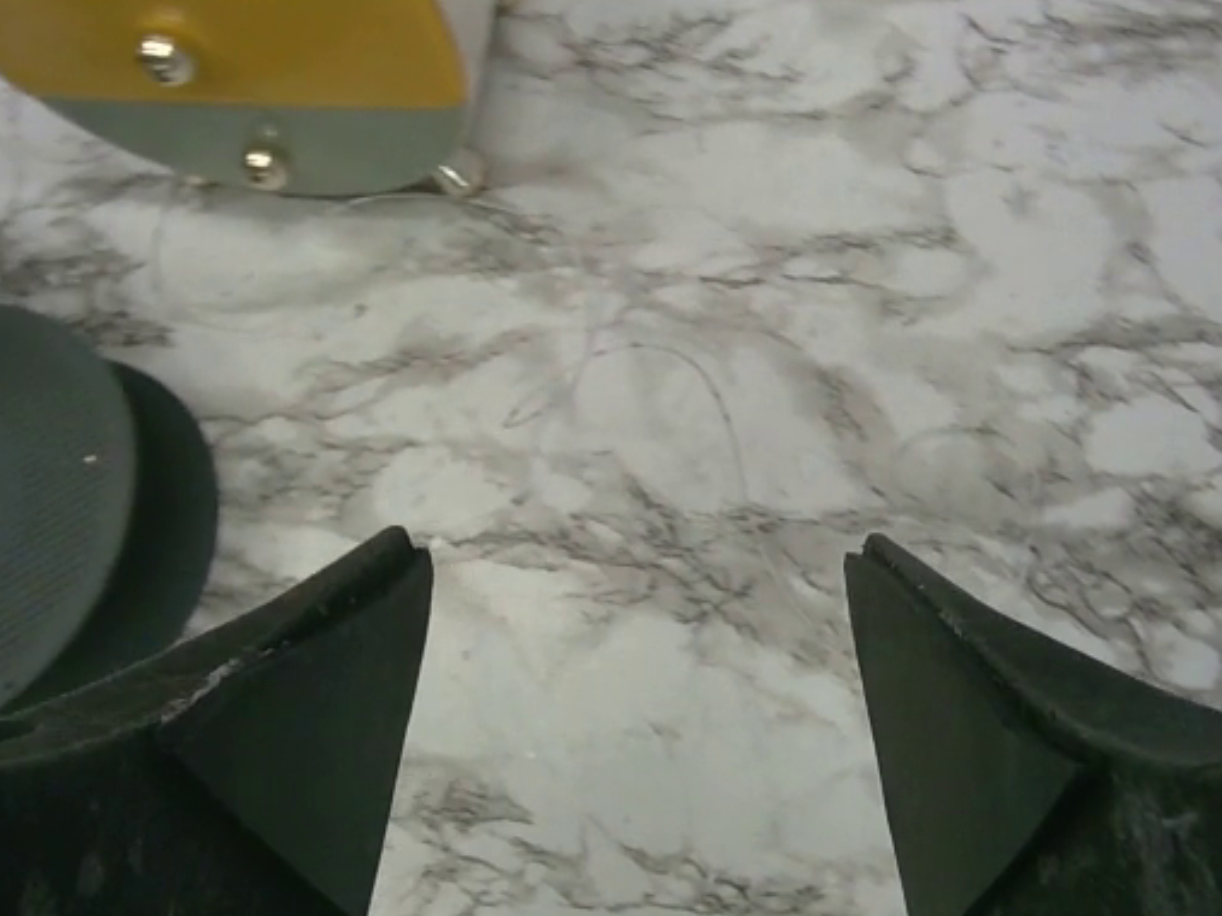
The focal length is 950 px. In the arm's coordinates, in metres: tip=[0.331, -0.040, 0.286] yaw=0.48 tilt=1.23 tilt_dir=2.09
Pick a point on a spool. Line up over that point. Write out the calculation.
Spool: pixel (54, 488)
Where the gripper would land: (734, 706)
Offset right in the image ≈ -0.283 m
Offset up in the image ≈ 0.090 m
Image right, in the arm's axes = (cos(yaw), sin(yaw)) = (cos(0.48), sin(0.48)) = (0.887, 0.462)
Image up, in the arm's axes = (-sin(yaw), cos(yaw)) = (-0.462, 0.887)
Move = offset right × image right + offset up × image up = -0.283 × (0.887, 0.462) + 0.090 × (-0.462, 0.887) = (-0.293, -0.051) m
New position = tip + move = (0.331, -0.040) + (-0.293, -0.051) = (0.038, -0.091) m
Distance to move = √((-0.293)² + (-0.051)²) = 0.297 m
Already lined up (within 0.02 m)? 0.297 ≥ 0.02, so no
